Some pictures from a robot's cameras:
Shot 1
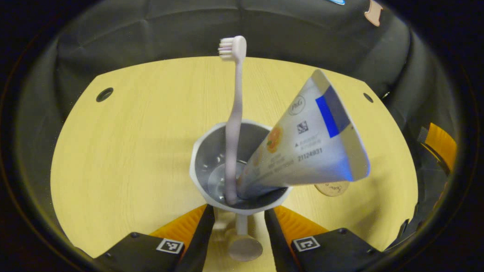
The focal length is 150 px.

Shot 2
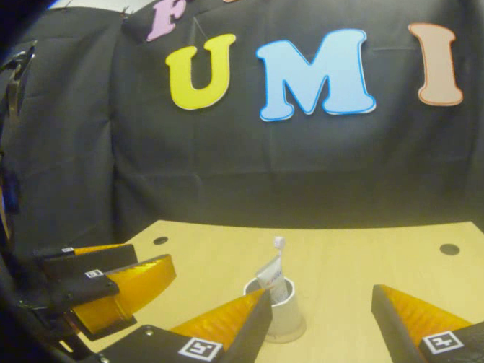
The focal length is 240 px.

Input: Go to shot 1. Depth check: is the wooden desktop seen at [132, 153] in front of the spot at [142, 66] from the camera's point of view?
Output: Yep.
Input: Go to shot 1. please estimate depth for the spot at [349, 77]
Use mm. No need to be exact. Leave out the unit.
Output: 491
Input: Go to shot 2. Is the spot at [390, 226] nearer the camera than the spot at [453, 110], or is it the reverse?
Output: spot at [453, 110]
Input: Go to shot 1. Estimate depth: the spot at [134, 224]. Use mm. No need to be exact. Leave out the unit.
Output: 113
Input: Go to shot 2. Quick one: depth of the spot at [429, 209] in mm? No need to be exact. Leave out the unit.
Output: 517
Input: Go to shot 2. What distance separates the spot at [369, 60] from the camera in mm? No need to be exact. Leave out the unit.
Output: 503
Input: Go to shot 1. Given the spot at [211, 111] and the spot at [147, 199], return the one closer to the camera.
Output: spot at [147, 199]
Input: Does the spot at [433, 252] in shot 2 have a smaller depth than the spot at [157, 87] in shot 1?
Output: Nope.
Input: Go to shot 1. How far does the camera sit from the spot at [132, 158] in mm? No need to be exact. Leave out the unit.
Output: 165
